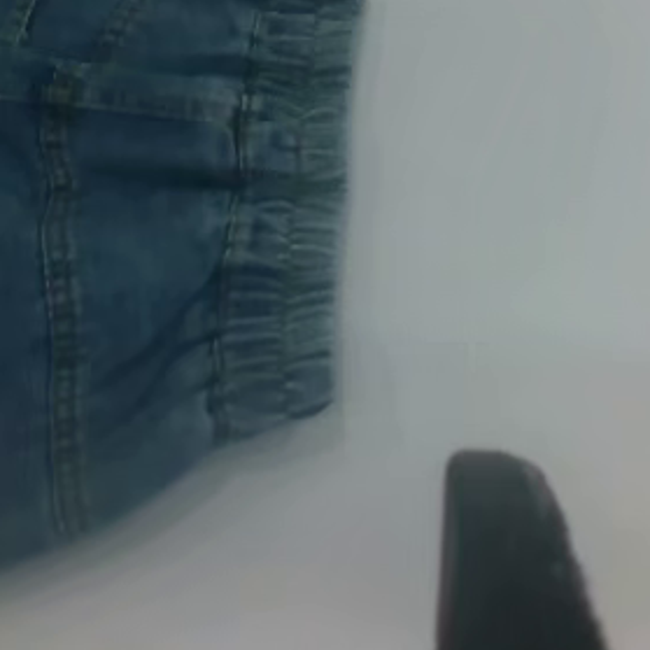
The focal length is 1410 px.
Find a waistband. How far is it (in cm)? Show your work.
Location: (278, 203)
Edge pixels: (242, 192), (346, 201)
Size in the image = sqrt((346 - 242)^2 + (201 - 192)^2) = 104 px
True size: about 4.0 cm
Distance = focal length * true size / size in the image = 1410 * 4.0 / 104 = 54.2 cm
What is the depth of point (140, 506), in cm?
47.2
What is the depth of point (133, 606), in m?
0.459
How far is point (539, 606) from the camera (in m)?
0.097
